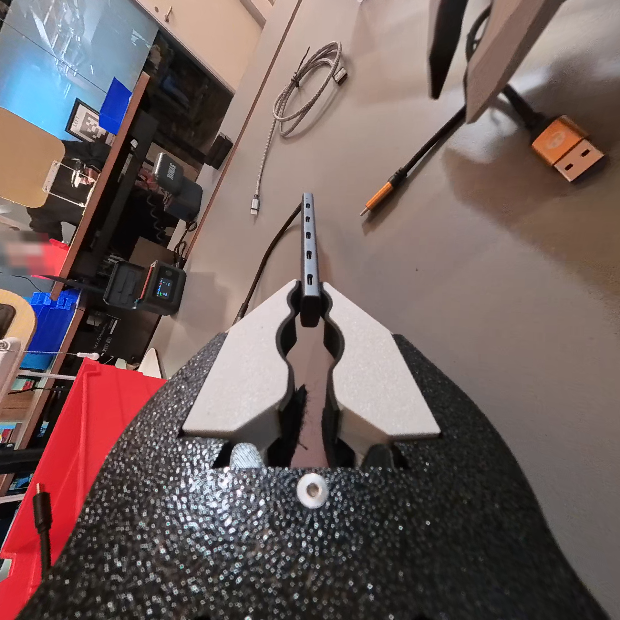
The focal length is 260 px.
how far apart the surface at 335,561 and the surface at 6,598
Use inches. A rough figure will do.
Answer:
It's about 15 inches.
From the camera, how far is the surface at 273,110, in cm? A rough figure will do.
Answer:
I'd estimate 33 centimeters.
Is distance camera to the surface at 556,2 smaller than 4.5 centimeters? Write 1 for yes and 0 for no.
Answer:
0
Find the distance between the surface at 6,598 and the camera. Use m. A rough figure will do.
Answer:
It's roughly 0.22 meters from the lens.
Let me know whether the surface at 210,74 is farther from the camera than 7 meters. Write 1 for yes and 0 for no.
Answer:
0
